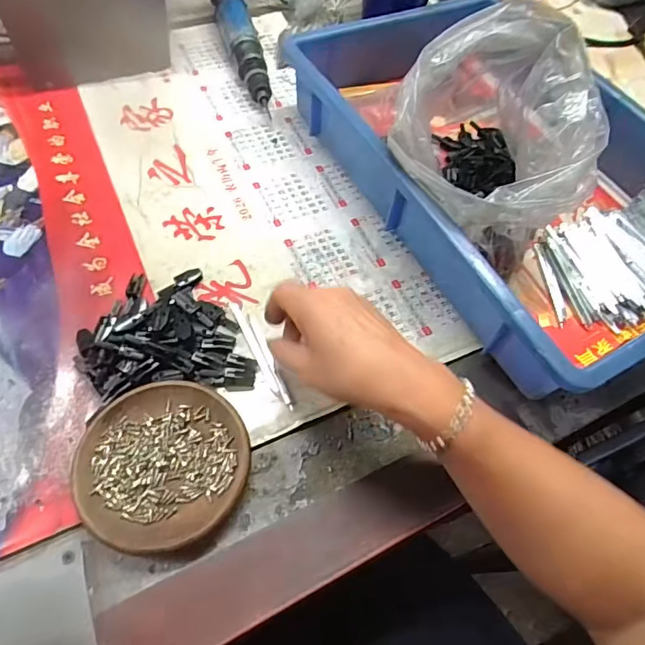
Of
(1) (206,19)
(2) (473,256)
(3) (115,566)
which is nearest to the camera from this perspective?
(3) (115,566)

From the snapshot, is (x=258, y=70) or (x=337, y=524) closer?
(x=337, y=524)

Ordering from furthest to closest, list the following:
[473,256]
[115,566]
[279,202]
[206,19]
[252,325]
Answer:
[206,19] → [279,202] → [252,325] → [473,256] → [115,566]

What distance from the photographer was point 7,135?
0.495 meters

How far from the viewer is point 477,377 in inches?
16.05

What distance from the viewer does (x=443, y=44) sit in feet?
1.247

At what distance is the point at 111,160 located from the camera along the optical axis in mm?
491

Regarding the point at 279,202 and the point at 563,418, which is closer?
the point at 563,418

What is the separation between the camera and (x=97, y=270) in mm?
427

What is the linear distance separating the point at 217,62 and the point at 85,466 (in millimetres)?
475

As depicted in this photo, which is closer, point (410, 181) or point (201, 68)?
point (410, 181)

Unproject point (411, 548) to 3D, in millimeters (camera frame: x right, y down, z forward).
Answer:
(72, 183, 390)

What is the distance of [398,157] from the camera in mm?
399

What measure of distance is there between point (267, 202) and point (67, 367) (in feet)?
0.774

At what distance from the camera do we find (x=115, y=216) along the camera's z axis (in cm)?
46.0

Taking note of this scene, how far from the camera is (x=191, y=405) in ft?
1.192

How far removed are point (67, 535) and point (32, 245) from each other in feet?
0.821

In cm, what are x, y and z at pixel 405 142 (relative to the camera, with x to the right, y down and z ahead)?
(6.7, -14.5, 39.1)

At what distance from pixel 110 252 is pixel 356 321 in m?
0.257

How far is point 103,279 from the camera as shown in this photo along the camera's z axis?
1.391 ft

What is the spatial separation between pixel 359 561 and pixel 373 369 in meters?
0.136

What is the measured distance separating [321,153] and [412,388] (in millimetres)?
322

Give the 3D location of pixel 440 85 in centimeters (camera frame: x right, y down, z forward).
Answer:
(9.6, -19.3, 39.5)
